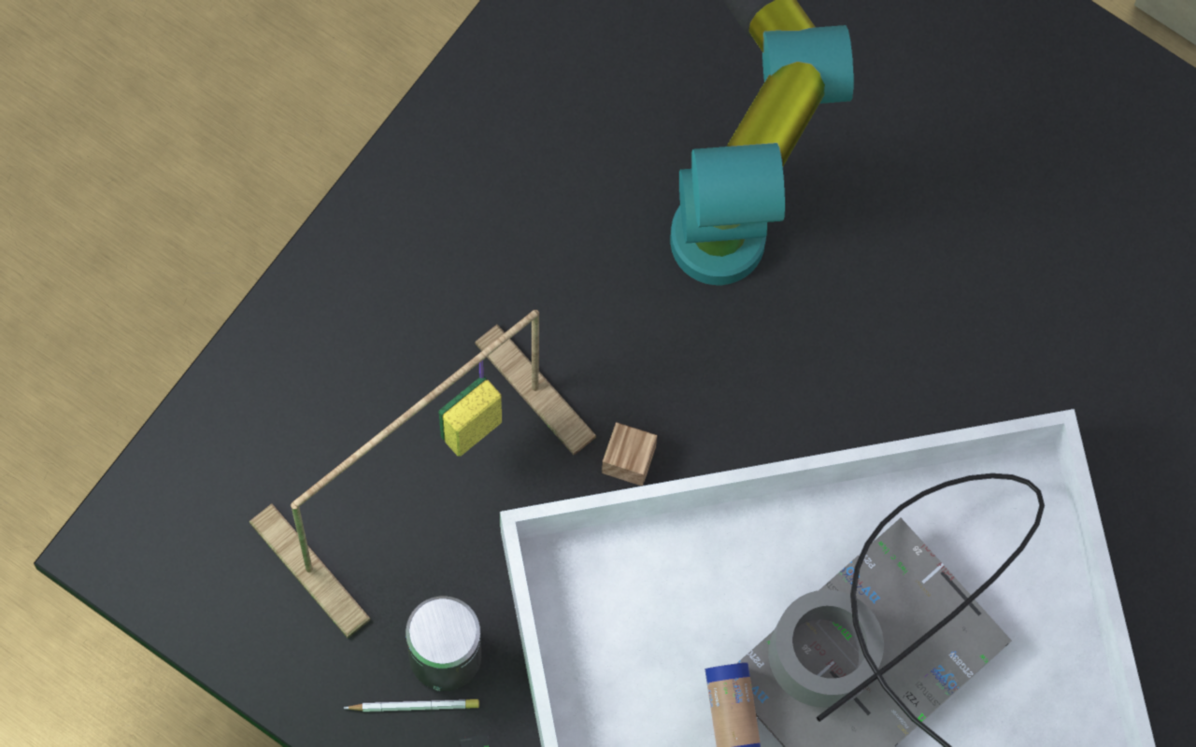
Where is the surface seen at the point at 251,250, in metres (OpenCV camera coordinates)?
(-0.436, -0.155, 4.648)

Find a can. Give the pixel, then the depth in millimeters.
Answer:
[444,643], 3672 millimeters

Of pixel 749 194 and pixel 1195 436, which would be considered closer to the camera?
pixel 749 194

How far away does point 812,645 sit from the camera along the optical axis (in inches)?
147.70

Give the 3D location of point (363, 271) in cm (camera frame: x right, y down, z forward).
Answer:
(-24.9, -10.8, 390.8)

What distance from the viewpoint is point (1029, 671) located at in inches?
148.95

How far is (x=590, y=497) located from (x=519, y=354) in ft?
0.652

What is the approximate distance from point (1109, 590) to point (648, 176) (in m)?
0.667

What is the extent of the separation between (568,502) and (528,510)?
0.137 ft

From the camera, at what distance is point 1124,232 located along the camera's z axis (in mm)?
3936

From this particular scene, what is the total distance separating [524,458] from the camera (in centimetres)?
384.7

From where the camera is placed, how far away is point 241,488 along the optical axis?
3.832m

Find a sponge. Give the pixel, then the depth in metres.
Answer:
(470,415), 3.661 metres

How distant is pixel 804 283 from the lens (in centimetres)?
391.2

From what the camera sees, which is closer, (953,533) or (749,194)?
(749,194)

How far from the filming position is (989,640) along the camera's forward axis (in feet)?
12.357

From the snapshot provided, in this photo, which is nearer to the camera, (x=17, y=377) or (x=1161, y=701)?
(x=1161, y=701)

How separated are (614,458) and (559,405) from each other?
0.094m

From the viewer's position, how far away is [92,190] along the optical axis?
183.81 inches
